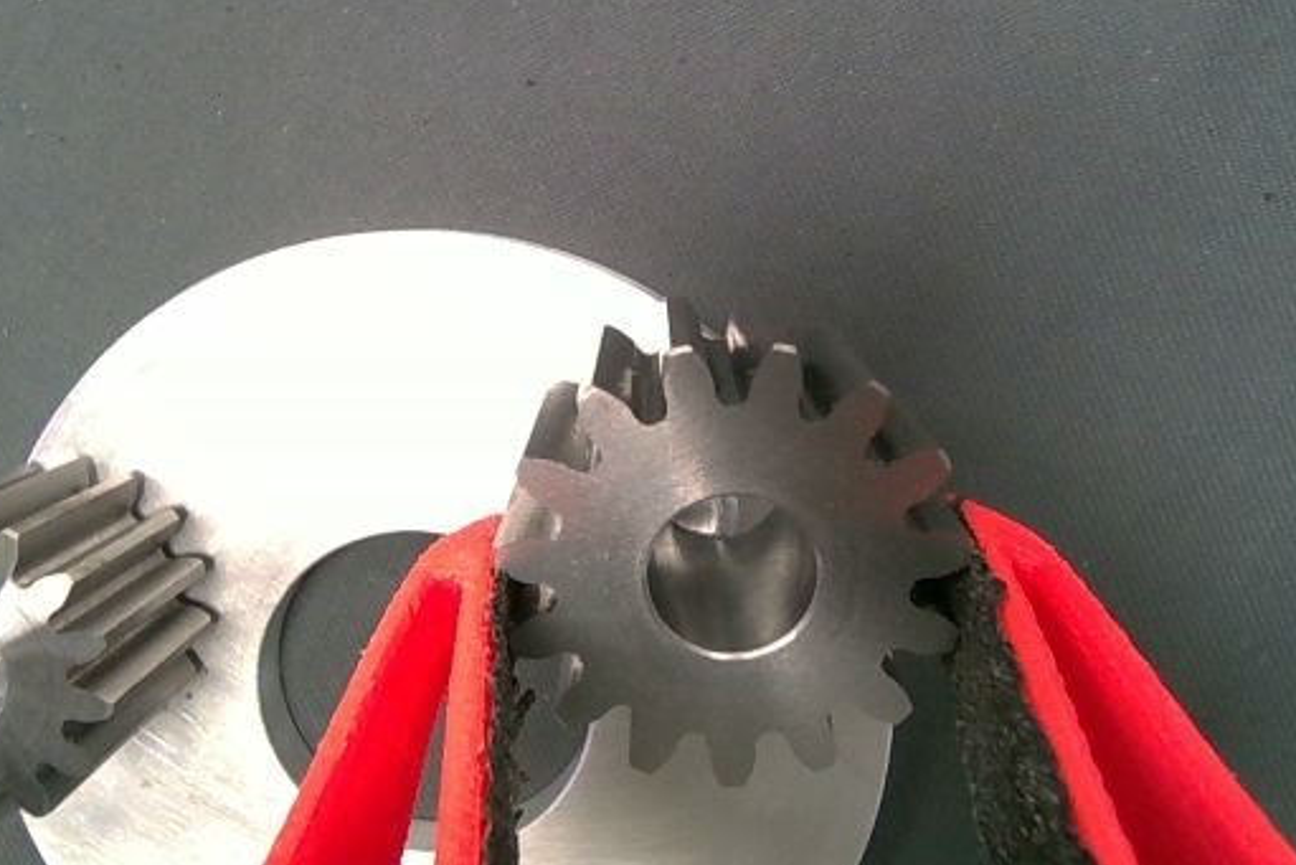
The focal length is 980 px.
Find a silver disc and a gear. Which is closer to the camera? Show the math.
Silver disc: pixel (330, 396), depth ≈ 14.2 cm
Gear: pixel (724, 549), depth ≈ 9.7 cm
Comparison: 9.7 < 14.2
Answer: gear
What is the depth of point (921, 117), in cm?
14.0
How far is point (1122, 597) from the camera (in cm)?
14.4
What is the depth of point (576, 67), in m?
0.14
